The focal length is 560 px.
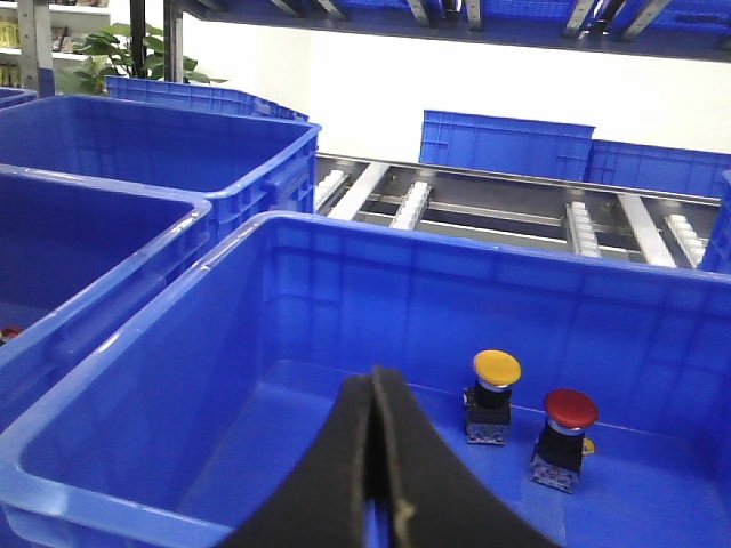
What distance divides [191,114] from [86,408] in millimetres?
571

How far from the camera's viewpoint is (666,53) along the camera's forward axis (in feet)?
4.237

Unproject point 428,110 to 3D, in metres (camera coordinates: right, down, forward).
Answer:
(0.120, -0.310, 1.144)

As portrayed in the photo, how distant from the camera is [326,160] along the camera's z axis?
98.9 centimetres

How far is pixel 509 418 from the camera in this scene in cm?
44.0

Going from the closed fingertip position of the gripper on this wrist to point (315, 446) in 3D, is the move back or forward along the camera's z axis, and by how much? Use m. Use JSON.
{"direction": "back", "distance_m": 0.031}

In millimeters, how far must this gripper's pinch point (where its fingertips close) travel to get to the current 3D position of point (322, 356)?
406

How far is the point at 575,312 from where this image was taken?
0.438 metres

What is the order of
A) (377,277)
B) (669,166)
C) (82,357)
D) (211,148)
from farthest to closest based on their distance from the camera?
(669,166) > (211,148) > (377,277) > (82,357)

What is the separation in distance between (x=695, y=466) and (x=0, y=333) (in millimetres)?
588

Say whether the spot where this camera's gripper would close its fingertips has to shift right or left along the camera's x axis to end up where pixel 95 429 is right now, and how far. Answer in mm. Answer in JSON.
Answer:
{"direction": "left", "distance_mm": 141}

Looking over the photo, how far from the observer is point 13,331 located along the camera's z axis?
1.660 ft

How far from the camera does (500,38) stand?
1359mm

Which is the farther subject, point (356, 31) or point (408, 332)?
point (356, 31)

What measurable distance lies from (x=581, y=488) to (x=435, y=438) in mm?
388

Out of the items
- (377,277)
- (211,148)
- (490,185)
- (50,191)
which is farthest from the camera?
(490,185)

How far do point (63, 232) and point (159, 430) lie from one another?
28.7 centimetres

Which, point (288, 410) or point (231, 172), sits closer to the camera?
point (288, 410)

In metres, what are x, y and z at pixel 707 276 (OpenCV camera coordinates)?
(0.241, 0.011, 0.404)

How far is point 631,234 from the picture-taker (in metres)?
0.869

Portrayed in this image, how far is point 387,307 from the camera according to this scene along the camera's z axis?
476mm

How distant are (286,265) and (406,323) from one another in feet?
0.378

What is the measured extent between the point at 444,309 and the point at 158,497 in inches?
9.79

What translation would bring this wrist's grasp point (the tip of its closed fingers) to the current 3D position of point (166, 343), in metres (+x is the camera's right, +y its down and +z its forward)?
(-0.125, 0.017, 0.225)

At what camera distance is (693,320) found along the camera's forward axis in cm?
41.8

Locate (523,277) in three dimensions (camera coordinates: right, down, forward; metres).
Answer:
(0.119, 0.012, 0.435)
